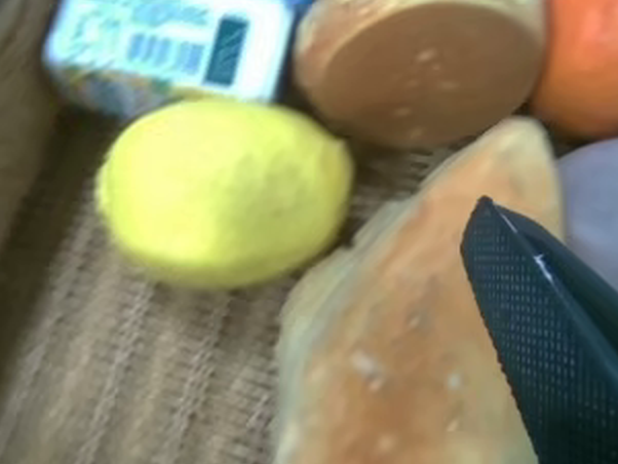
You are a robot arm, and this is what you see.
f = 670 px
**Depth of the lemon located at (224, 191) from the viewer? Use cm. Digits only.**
19

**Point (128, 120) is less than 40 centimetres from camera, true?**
yes

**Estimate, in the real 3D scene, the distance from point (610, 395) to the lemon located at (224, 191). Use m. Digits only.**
0.12

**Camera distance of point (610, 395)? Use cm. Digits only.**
9

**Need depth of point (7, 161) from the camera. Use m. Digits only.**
0.22

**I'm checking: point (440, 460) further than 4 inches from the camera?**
yes

